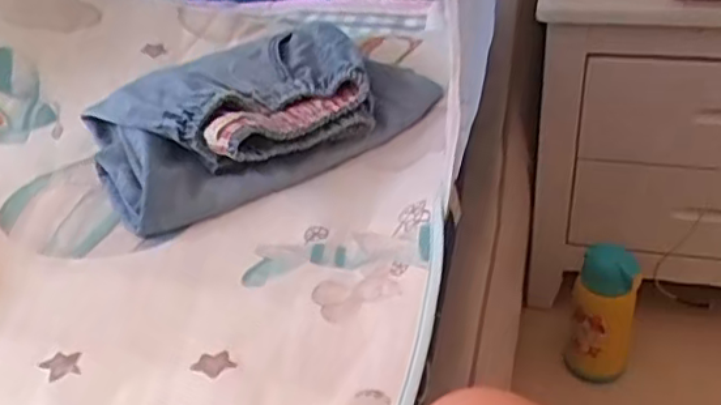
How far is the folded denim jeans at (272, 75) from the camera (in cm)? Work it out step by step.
Edges: (113, 205), (432, 79)
Real span: about 33.1 cm
Span in the image = sqrt((432 - 113)^2 + (205 - 79)^2) = 343 px
Focal length: about 760 px
Distance from the camera = focal length * real span / span in the image = 760 * 33.1 / 343 = 73.3 cm
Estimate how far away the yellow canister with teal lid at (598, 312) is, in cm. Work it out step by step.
Edges: (614, 244), (591, 381)
Real span: about 18.6 cm
Span in the image = sqrt((614 - 591)^2 + (381 - 244)^2) = 139 px
Distance from the camera = focal length * real span / span in the image = 760 * 18.6 / 139 = 101.7 cm
